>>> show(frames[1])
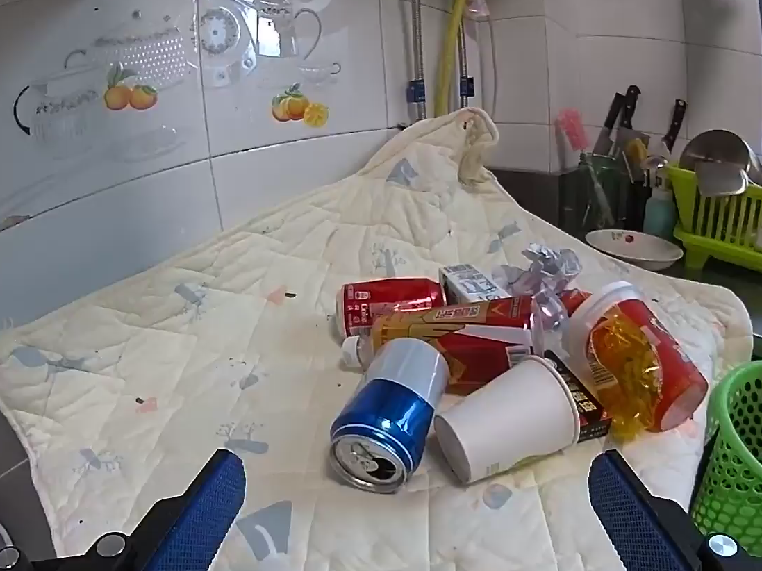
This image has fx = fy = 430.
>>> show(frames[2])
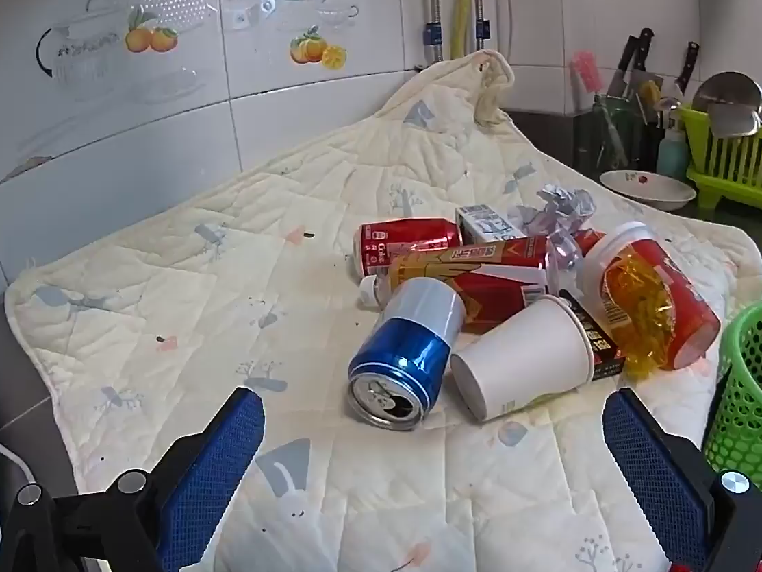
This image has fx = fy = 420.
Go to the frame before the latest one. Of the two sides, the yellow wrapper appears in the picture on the right.
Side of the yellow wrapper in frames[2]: right.
